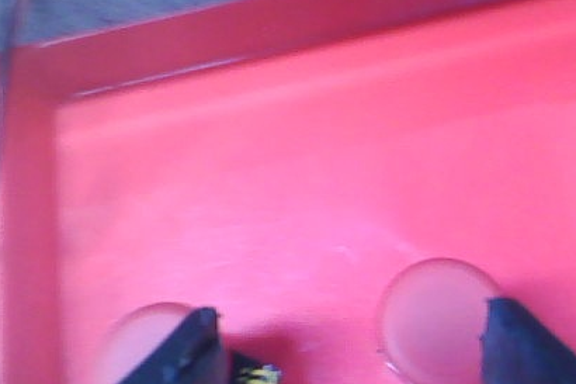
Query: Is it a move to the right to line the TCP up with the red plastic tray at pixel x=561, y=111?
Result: Yes
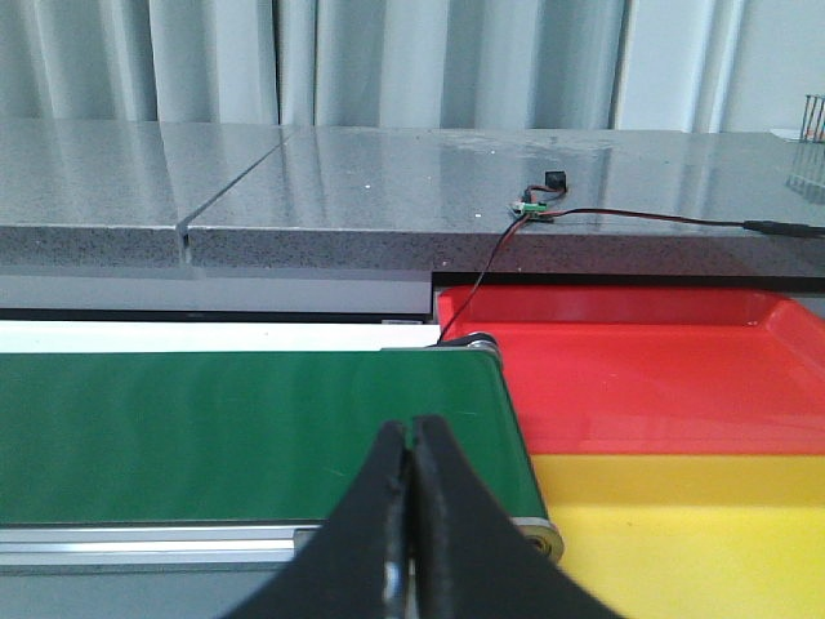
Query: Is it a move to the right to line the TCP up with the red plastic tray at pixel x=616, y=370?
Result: Yes
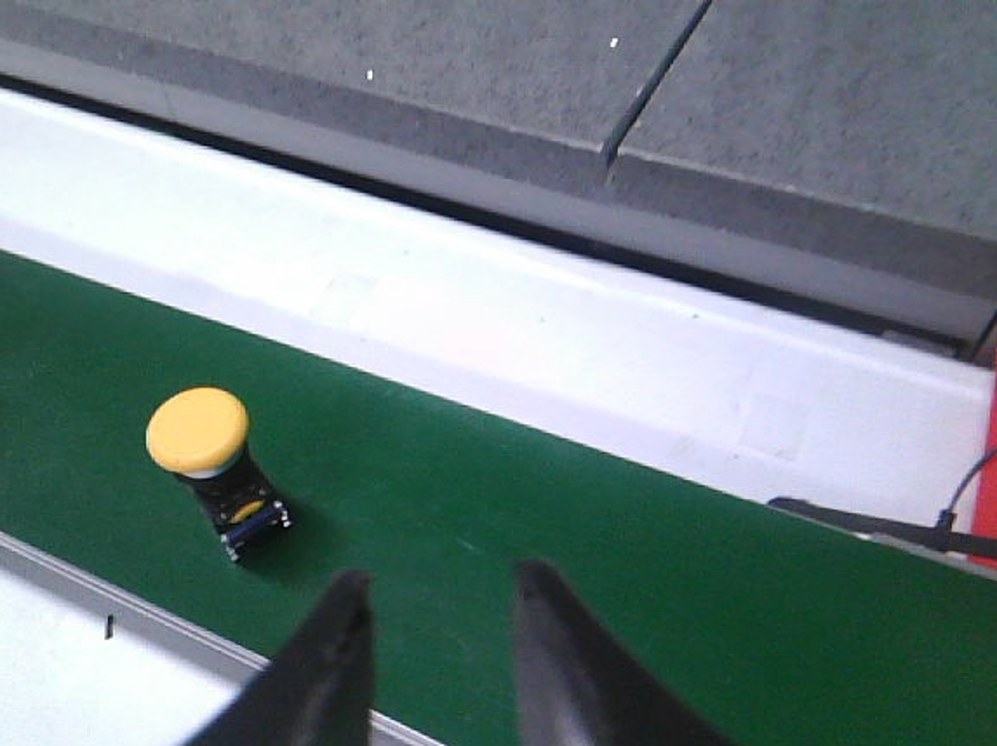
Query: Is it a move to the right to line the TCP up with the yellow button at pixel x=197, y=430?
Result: No
